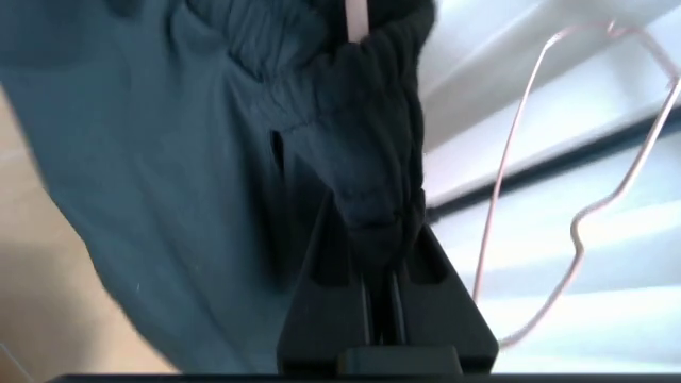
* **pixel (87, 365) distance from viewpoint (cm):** 87
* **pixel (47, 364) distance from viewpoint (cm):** 83
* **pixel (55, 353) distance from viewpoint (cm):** 85
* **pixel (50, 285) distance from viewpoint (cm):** 89
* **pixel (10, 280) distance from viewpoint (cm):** 85
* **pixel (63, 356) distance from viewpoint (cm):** 85
